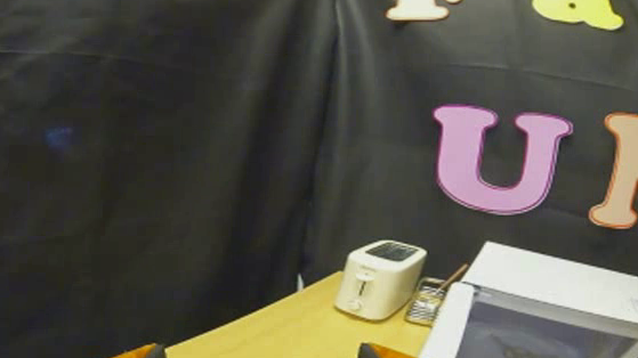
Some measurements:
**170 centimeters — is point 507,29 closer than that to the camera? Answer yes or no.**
yes

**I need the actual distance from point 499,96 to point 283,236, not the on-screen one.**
They're about 66.9 centimeters apart.

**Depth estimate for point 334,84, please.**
I'd say 97.3 centimeters.

